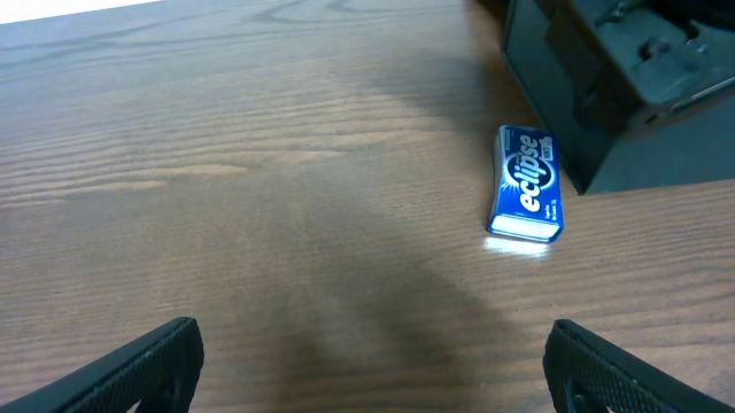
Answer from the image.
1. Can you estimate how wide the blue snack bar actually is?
Roughly 1.5in
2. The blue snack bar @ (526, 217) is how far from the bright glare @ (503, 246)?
Roughly 1.0in
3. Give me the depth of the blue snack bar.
Roughly 8.3in
